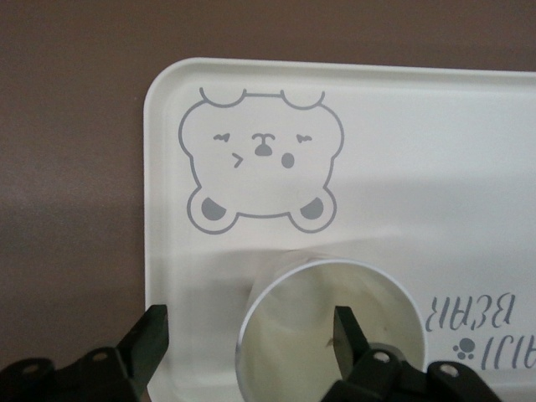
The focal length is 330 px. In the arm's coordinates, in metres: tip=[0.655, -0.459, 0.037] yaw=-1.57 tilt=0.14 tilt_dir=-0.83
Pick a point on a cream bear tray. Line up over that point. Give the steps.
Cream bear tray: at (397, 169)
Going straight down, the gripper lands at: (250, 327)
Error right in the picture ≈ 0.100 m
Error up in the picture ≈ 0.084 m
Picture right, in the arm's axes = (cos(yaw), sin(yaw)) = (cos(-1.57), sin(-1.57)) = (0.001, -1.000)
Picture up, in the arm's axes = (-sin(yaw), cos(yaw)) = (1.000, 0.001)
Move = error right × picture right + error up × picture up = 0.100 × (0.001, -1.000) + 0.084 × (1.000, 0.001) = (0.084, -0.100) m
Target = tip + move = (0.655, -0.459) + (0.084, -0.100) = (0.739, -0.559) m
Length of the move = √(0.084² + (-0.100)²) = 0.131 m
Already lined up (within 0.02 m)? 0.131 ≥ 0.02, so no
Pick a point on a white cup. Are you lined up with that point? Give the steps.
White cup: at (286, 355)
Going straight down, the gripper lands at: (250, 327)
Error right in the picture ≈ 0.021 m
Error up in the picture ≈ -0.026 m
Picture right, in the arm's axes = (cos(yaw), sin(yaw)) = (cos(-1.57), sin(-1.57)) = (0.001, -1.000)
Picture up, in the arm's axes = (-sin(yaw), cos(yaw)) = (1.000, 0.001)
Move = error right × picture right + error up × picture up = 0.021 × (0.001, -1.000) + (-0.026) × (1.000, 0.001) = (-0.026, -0.021) m
Target = tip + move = (0.655, -0.459) + (-0.026, -0.021) = (0.629, -0.480) m
Length of the move = √((-0.026)² + (-0.021)²) = 0.033 m
Lined up (within 0.02 m)? 0.033 ≥ 0.02, so no
